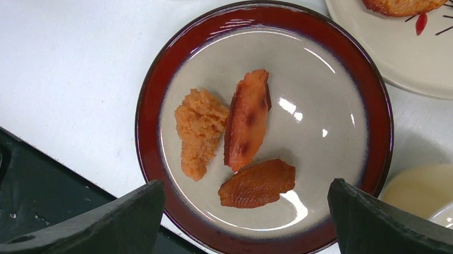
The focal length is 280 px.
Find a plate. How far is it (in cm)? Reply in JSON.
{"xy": [331, 126], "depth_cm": 21.8}
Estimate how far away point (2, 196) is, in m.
0.32
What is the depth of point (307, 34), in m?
0.21
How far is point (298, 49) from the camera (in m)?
0.21
